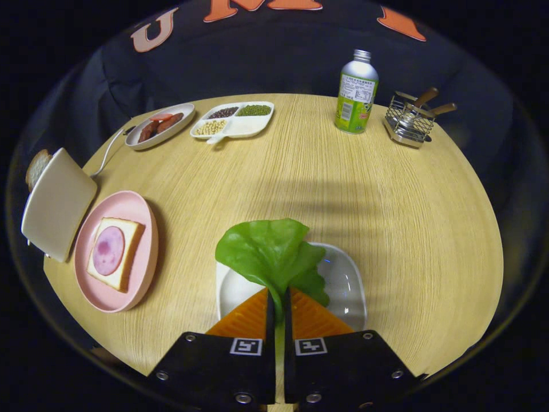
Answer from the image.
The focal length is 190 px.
From the camera's viewpoint, is the white oval dish near [187, 117] closer in than the upright silver-and-green metal bottle near [355, 95]? -> nope
Next, the distance between the leafy greens near [270, 252] and the point at [383, 217]. I need it in inches. Use a full sentence. -> The vector from the leafy greens near [270, 252] to the point at [383, 217] has a length of 5.8 inches.
Could you tell me how far apart the point at [255, 104] and the round light-wood table near [366, 194] really are (inches)? Use a full sentence. -> The round light-wood table near [366, 194] lies at a distance from the point at [255, 104] of about 13.4 inches.
Can you tell how far the white rounded-square tray near [349, 286] is from the camera (inches)? Use a full sentence. -> Seen from the camera, the white rounded-square tray near [349, 286] lies at a depth of 6.2 inches.
Camera distance of the leafy greens near [270, 252] (inches)? Use a full sentence. -> The leafy greens near [270, 252] lie at roughly 5.8 inches from the camera.
please estimate depth for the pink round plate near [143, 229]
I need it in inches. Use a full sentence. -> The picture puts the pink round plate near [143, 229] at a depth of 8.3 inches.
Quick one: depth of the round light-wood table near [366, 194] (inches)? Use a full sentence. -> In camera coordinates, the round light-wood table near [366, 194] has a depth of 8.7 inches.
